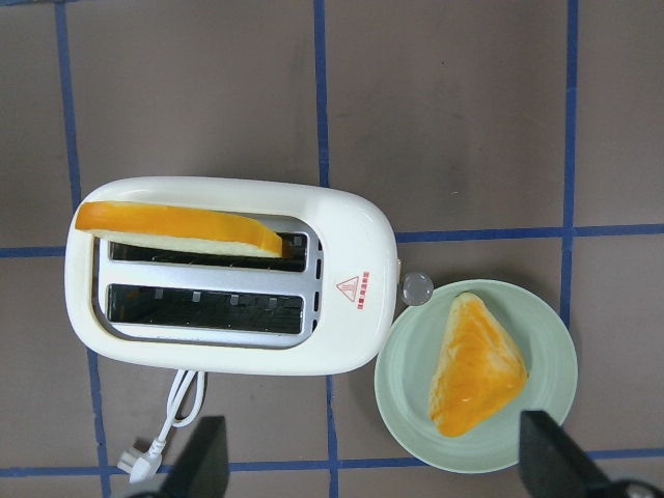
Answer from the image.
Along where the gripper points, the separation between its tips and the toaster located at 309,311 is 16cm.
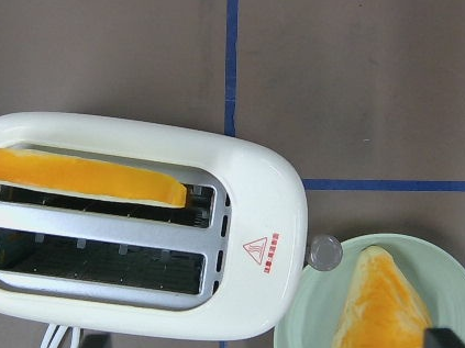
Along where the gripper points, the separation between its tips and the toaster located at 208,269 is 16cm.
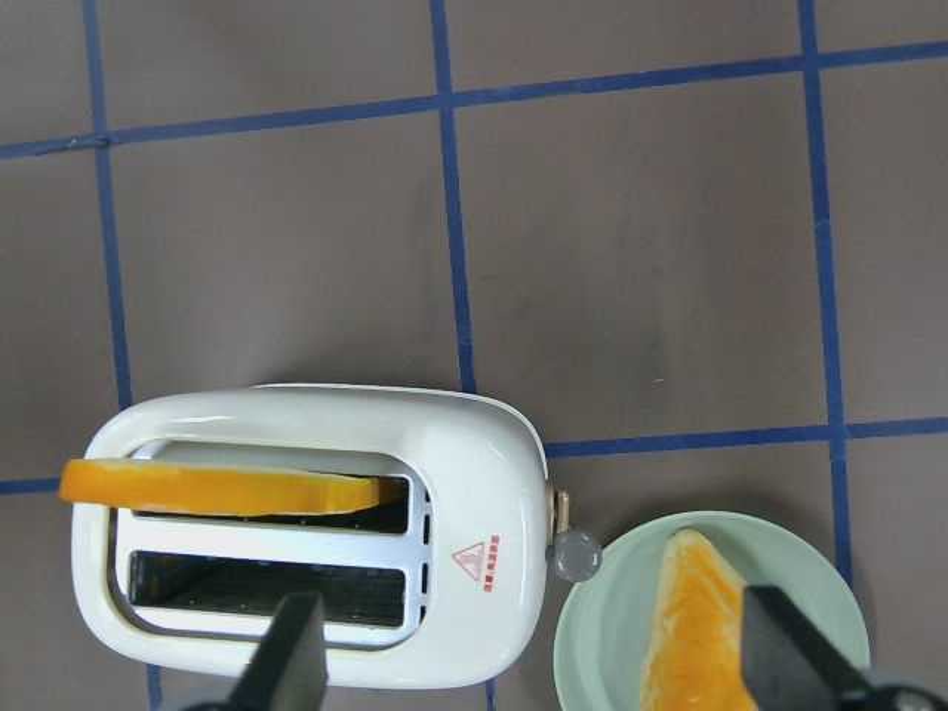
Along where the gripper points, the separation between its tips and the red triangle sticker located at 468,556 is 14cm.
